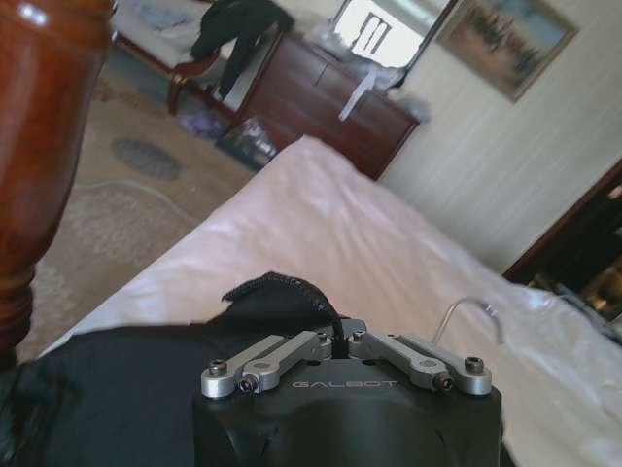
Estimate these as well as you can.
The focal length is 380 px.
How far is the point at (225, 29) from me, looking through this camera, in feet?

7.7

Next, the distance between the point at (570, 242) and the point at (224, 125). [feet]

10.0

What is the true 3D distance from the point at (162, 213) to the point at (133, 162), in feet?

1.3

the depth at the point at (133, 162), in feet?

6.1

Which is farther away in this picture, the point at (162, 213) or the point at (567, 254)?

point at (567, 254)

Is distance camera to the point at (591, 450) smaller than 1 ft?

Nope.

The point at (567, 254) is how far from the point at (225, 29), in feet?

10.7

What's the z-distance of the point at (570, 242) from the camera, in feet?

10.8

